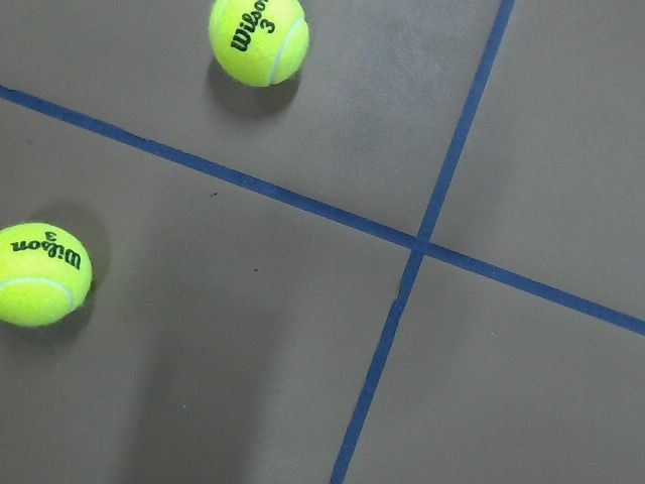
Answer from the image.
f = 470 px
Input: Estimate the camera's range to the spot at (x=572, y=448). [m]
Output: roughly 0.345 m
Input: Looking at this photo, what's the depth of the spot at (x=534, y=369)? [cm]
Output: roughly 34.8 cm
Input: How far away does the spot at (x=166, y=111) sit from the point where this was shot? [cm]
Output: roughly 35.4 cm
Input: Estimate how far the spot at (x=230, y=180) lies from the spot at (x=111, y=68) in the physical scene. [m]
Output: roughly 0.126 m
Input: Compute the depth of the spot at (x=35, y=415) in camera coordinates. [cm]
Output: roughly 34.0 cm
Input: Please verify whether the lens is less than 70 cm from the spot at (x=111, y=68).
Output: yep
